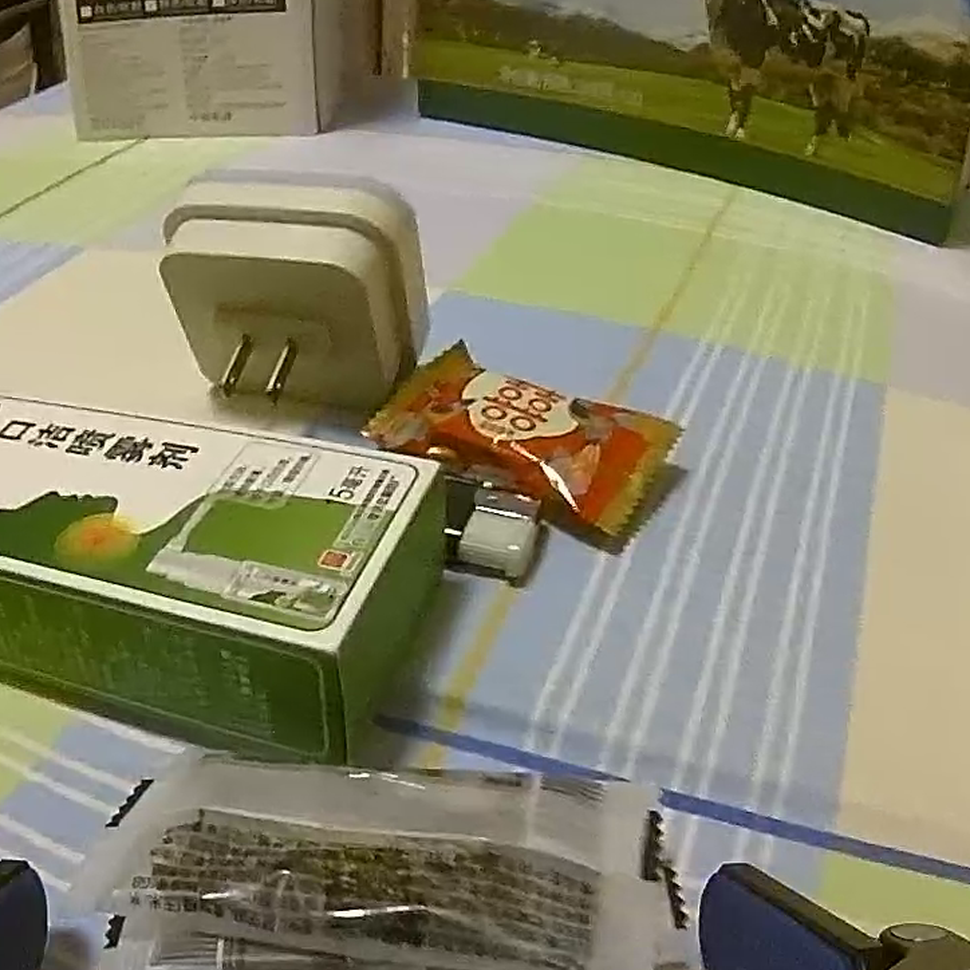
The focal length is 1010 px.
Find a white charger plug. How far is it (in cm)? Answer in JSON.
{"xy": [291, 282], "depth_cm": 22.6}
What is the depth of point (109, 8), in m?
0.41
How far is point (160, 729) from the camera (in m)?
0.19
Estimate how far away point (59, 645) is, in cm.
18.3
